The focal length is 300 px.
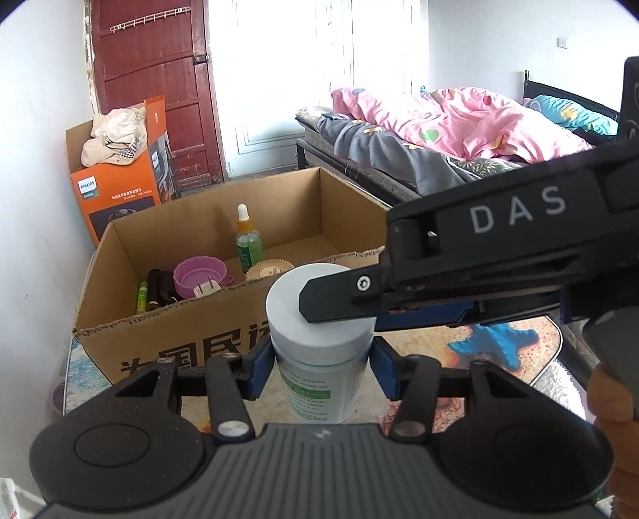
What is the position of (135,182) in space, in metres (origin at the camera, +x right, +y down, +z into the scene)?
(-0.800, -0.390, 1.063)

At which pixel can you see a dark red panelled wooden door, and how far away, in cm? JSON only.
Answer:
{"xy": [156, 80], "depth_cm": 140.1}

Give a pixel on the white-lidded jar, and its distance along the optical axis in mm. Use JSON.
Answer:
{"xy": [320, 343], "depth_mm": 110}

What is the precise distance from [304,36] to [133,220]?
1.997 metres

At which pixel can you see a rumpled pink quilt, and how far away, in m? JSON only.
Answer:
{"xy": [451, 120], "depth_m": 0.772}

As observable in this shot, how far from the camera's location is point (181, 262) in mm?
392

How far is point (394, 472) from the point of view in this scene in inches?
1.84

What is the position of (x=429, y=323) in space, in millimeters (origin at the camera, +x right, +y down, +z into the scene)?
(53, 25, 139)

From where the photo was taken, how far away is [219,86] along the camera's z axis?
1.599 metres

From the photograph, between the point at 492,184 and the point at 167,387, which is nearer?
the point at 492,184

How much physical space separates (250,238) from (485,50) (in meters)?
2.869

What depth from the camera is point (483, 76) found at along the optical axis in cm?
195.6

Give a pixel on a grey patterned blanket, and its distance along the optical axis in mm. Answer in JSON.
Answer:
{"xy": [383, 152], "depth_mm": 710}

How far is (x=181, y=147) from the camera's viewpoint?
1.738 m

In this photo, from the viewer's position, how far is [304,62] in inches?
66.75

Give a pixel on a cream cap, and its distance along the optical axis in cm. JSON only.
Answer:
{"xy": [112, 140], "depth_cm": 100.0}

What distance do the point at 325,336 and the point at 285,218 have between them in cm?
33.9

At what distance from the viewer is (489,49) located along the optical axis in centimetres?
175.0

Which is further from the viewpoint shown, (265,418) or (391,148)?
(391,148)

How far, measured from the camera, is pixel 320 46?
1649 millimetres

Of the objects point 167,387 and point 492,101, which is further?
point 492,101

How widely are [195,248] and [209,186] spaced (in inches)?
69.37
